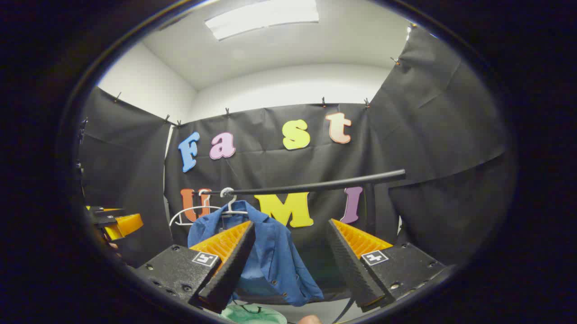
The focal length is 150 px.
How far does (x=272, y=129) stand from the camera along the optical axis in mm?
1007

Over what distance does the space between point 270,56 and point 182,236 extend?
98.37 inches

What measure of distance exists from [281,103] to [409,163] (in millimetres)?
1068

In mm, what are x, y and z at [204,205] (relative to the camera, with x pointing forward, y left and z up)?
(822, 565, -306)

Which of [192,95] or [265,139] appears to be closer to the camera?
[265,139]

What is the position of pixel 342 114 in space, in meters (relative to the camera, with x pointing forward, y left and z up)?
(1.042, -0.431, 0.471)

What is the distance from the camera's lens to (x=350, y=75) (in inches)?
60.40

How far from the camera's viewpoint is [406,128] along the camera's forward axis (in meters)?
0.639

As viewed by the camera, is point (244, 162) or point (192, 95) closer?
point (244, 162)

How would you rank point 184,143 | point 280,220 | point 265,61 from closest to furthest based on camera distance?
point 280,220, point 184,143, point 265,61

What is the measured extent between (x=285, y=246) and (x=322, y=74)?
2084 mm

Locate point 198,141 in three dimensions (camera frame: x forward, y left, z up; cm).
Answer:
(99.4, 73.5, 21.8)

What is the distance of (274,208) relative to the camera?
2.817ft

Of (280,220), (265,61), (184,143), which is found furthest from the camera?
(265,61)

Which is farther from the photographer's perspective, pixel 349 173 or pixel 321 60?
pixel 321 60

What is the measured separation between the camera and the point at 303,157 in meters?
0.953

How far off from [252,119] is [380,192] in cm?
111.3

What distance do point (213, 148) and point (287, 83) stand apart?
1.284 meters

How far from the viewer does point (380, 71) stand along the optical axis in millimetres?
1536

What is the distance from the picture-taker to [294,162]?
3.094 ft

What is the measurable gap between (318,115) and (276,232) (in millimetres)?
965

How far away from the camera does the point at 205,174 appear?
92.5 centimetres

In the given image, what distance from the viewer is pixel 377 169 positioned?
0.910m
